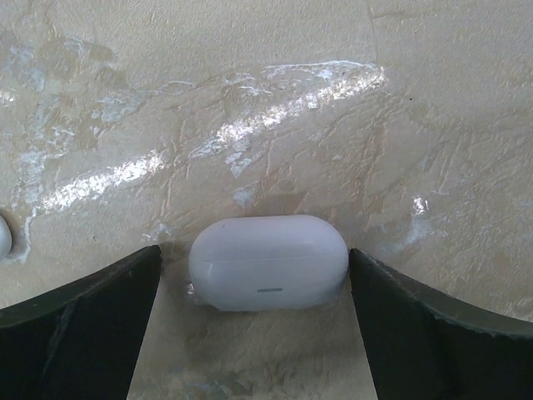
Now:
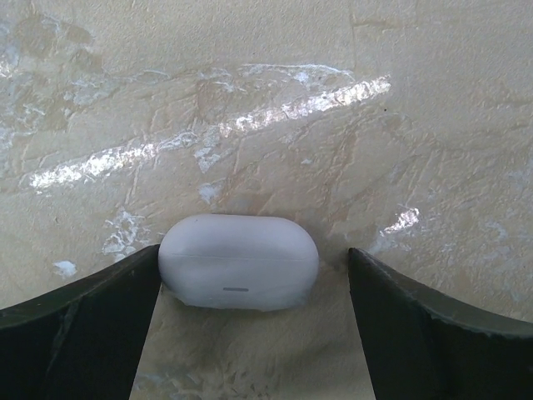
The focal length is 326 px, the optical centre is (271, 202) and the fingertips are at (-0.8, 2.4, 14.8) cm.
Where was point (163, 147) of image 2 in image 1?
[194, 156]
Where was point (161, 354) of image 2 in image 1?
[209, 362]
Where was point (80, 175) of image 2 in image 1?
[113, 191]
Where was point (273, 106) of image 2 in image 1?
[300, 105]
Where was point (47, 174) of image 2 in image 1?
[80, 193]
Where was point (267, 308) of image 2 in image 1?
[303, 306]
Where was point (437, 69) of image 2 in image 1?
[459, 54]
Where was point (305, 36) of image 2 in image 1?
[325, 33]
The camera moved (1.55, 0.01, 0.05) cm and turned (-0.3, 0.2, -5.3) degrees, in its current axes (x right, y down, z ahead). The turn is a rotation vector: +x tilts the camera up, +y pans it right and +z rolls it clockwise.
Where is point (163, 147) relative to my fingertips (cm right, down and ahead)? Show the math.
In image 1: (194, 156)
Lens distortion: small
With the camera's turn undone = (194, 156) rotated by (0.3, -0.2, 5.3) degrees = (197, 147)
Disparity in x = 197 - 163 = 34 px
Pixels from centre = 197 - 271 = -74 px
Depth = (focal length · move right - pixels from centre · move ahead) / disparity = (326 · 1.55 - (-74) · 0.05) / 34 = (505.3 - (-3.7)) / 34 = 509 / 34 = 15.0 cm
Right of the camera = (x - centre x) · depth / focal length = (163 - 271) · 15.0 / 326 = -5.0 cm
Down from the camera = (y - centre y) · depth / focal length = (147 - 202) · 15.0 / 326 = -2.5 cm
Offset = (right, down, depth) - fingertips = (-5.0, -2.5, 15.0) - (-0.8, 2.4, 14.8) = (-4.2, -4.9, 0.2) cm
If I closed now, would that point be between the fingertips? no
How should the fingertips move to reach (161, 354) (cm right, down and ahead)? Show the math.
In image 1: (209, 362)
Lens distortion: small
With the camera's turn undone = (209, 362) rotated by (0.3, -0.2, 5.3) degrees = (194, 354)
Disparity in x = 194 - 161 = 33 px
Pixels from centre = 194 - 271 = -77 px
Depth = (focal length · move right - pixels from centre · move ahead) / disparity = (326 · 1.55 - (-77) · 0.05) / 33 = (505.3 - (-3.85)) / 33 = 509.15 / 33 = 15.4 cm
Right of the camera ≈ -5.3 cm
Down from the camera ≈ 7.3 cm
Offset = (right, down, depth) - fingertips = (-5.3, 7.3, 15.4) - (-0.8, 2.4, 14.8) = (-4.5, 4.9, 0.6) cm
If I closed now, would that point be between the fingertips? no
